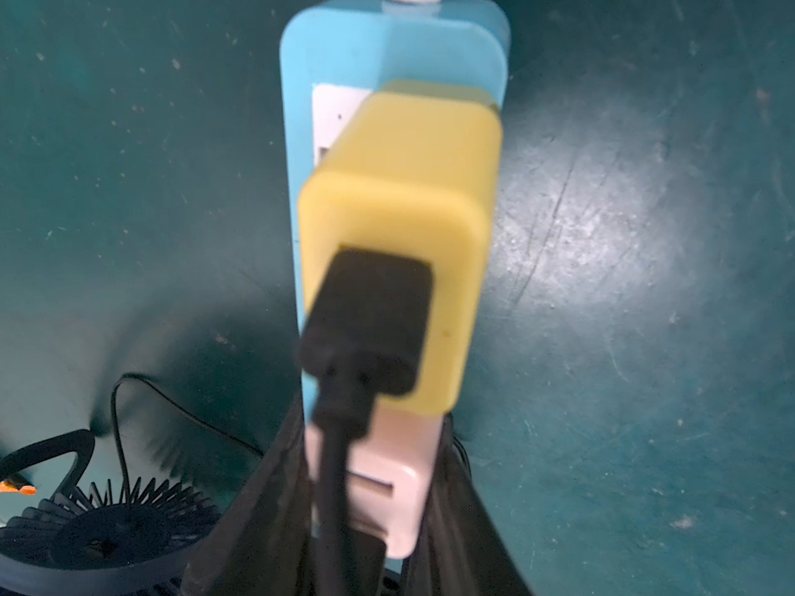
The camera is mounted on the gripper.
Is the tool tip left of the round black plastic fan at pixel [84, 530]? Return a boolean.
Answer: false
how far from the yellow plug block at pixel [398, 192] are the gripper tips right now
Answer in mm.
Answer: 67
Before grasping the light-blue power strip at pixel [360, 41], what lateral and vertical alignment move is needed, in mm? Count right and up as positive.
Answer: (0, 82)
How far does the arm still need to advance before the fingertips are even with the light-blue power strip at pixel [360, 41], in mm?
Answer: 32
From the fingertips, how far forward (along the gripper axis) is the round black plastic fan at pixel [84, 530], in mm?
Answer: 82
